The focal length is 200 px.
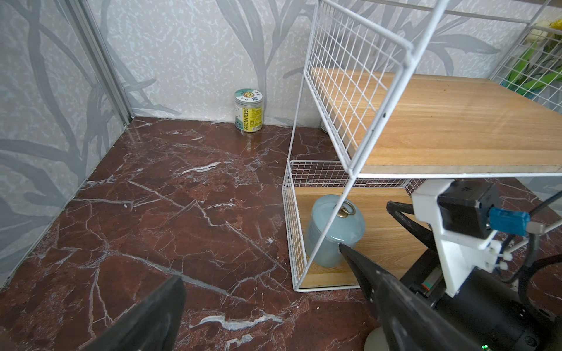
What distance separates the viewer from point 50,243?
1.026 ft

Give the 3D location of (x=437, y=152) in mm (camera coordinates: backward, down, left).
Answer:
(-161, -17, -130)

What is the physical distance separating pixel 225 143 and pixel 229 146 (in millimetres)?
17

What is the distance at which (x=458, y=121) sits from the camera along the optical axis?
202 millimetres

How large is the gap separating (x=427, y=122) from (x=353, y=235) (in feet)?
0.52

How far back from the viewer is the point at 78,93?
43.4cm

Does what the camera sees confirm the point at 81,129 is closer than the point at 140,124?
Yes

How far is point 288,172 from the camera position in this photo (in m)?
0.39

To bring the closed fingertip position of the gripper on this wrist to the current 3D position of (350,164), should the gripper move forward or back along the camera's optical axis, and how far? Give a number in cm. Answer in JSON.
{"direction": "forward", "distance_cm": 4.6}

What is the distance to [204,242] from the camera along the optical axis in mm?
344

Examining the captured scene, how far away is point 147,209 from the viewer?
37.2 centimetres

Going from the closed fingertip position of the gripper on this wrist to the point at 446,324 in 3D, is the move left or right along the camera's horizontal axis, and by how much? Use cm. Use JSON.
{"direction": "right", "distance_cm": 5.5}

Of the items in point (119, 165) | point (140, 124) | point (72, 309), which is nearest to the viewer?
point (72, 309)

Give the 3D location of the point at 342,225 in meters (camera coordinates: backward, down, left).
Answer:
(-0.279, 0.067, -0.088)

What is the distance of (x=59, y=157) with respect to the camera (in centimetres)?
39.9

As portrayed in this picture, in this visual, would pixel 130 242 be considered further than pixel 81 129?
No

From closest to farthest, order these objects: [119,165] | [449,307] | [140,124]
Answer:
1. [449,307]
2. [119,165]
3. [140,124]

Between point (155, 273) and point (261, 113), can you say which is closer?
point (155, 273)

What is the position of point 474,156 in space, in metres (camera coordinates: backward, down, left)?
(-0.164, -0.015, -0.163)

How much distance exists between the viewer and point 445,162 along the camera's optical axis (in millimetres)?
154

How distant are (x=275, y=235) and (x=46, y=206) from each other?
440 mm

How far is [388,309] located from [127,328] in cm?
9.8

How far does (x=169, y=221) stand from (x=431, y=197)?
38.8 centimetres

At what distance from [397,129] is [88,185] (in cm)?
53.4

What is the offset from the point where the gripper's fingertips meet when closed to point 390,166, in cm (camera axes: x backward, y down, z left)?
(-5.2, -5.6, -8.2)

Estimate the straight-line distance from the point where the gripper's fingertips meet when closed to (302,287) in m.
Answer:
0.25

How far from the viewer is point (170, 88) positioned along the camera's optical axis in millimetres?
546
